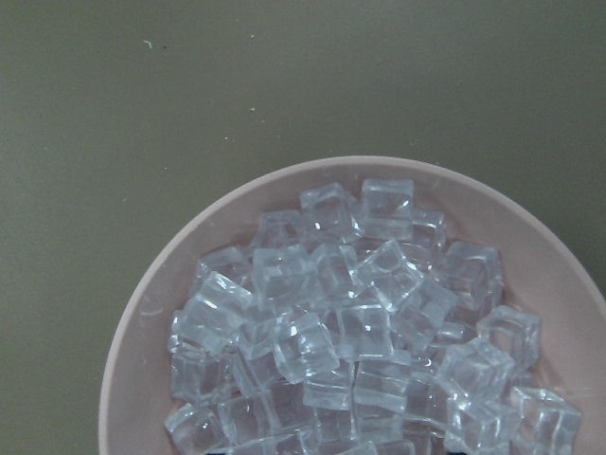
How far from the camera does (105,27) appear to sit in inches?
11.67

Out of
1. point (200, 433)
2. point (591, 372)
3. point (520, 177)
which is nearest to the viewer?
point (591, 372)

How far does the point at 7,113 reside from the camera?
293 mm

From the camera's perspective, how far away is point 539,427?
183mm

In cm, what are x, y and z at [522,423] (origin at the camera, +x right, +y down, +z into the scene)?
(9.3, 8.2, 18.7)

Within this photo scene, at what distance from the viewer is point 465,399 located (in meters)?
0.18

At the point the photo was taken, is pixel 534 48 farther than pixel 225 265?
Yes

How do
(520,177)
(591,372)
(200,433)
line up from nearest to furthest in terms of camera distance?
(591,372)
(200,433)
(520,177)

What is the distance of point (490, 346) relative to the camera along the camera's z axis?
194 millimetres

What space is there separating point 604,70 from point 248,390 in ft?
0.93

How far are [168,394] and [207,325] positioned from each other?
1.79 inches

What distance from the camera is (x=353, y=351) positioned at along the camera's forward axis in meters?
0.20

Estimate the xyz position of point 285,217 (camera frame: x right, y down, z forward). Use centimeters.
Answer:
(-0.8, -0.6, 20.1)

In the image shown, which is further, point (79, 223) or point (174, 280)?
point (79, 223)

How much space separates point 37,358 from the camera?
0.896ft

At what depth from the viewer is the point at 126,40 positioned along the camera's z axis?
29.4cm

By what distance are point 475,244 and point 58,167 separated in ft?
0.85

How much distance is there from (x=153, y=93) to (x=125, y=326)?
6.84 inches

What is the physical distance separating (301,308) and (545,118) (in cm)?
19.8

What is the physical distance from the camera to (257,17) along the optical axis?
29.1 centimetres

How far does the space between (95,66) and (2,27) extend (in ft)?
0.25

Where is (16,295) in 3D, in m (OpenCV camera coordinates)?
(-0.182, 0.041, 0.279)
